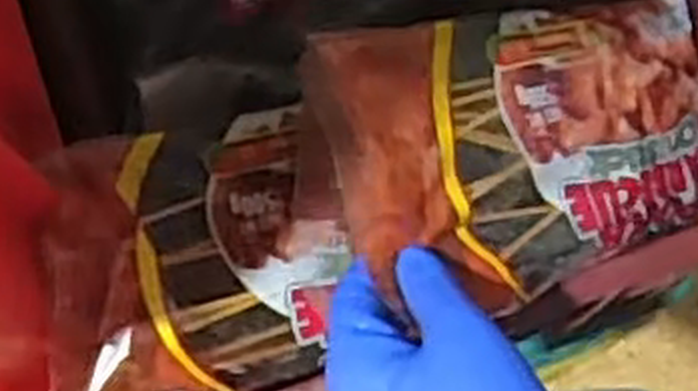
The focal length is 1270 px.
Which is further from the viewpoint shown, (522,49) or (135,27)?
(135,27)

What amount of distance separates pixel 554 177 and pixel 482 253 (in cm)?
6.5

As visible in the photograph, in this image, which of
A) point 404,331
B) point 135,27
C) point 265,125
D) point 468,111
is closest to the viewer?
point 404,331

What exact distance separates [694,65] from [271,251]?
0.862 feet

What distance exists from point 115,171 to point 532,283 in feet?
0.657

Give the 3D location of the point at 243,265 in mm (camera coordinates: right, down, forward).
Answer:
(-50, 33, 607)

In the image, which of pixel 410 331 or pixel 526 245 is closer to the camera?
pixel 410 331

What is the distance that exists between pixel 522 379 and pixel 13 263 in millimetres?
219

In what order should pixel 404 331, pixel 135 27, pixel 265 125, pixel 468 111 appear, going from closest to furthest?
pixel 404 331 < pixel 468 111 < pixel 265 125 < pixel 135 27

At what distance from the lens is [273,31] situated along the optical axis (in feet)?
2.234

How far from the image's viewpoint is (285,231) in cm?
61.9

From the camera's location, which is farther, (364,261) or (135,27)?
(135,27)

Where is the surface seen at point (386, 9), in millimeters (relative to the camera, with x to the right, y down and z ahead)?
(20, -99, 675)

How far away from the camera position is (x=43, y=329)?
0.542m

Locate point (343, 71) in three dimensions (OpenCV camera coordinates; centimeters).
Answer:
(-0.2, -5.1, 52.0)

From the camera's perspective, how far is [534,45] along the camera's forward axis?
0.610 metres

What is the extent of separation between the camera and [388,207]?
523 millimetres

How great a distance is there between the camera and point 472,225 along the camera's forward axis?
22.22 inches

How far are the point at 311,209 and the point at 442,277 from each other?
10.0 cm

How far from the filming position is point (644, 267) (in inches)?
25.18

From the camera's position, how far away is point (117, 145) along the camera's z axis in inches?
23.55

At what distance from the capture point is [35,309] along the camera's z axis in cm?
54.0

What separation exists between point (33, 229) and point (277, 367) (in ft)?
0.490
